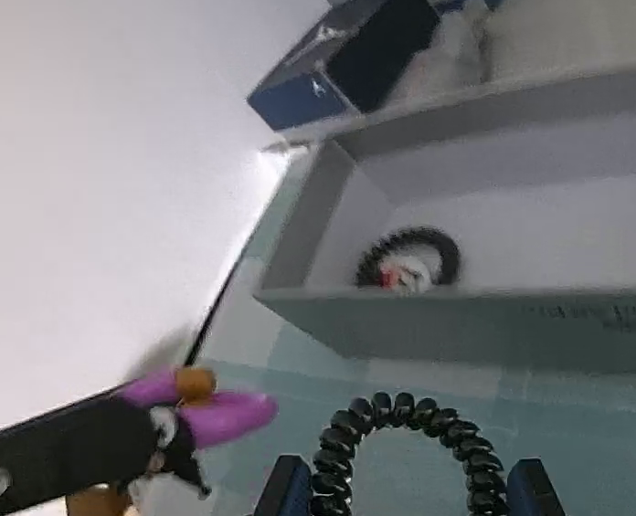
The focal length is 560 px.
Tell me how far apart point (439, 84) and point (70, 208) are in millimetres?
708

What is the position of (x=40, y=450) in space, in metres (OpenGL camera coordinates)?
(-0.064, -0.041, -0.111)

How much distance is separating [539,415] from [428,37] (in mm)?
1041

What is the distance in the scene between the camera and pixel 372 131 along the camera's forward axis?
0.272 metres

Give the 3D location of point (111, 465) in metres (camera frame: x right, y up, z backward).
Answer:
(-0.049, -0.046, -0.118)

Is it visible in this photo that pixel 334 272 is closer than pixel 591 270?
No

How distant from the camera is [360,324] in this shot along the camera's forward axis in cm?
22.9

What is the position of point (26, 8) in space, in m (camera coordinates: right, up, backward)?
(-0.546, 0.464, -0.864)

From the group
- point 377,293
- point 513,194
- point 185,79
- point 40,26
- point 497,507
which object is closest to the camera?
point 497,507

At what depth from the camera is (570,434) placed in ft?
0.596

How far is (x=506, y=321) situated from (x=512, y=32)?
46.03 inches

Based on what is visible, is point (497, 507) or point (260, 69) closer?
point (497, 507)

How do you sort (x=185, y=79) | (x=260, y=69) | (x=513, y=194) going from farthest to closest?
(x=260, y=69) → (x=185, y=79) → (x=513, y=194)

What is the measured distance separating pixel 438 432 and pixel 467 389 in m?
0.101

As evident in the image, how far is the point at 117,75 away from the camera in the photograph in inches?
39.08

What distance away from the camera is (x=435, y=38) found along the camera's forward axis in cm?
108.4

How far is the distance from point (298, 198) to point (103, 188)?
829 mm

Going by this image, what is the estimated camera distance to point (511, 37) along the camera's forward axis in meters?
1.136

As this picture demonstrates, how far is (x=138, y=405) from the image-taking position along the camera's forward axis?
0.406ft

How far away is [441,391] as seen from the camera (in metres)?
0.231

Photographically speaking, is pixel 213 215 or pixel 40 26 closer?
pixel 40 26

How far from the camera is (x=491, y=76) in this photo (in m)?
1.094

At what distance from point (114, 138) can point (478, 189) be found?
88.3 cm
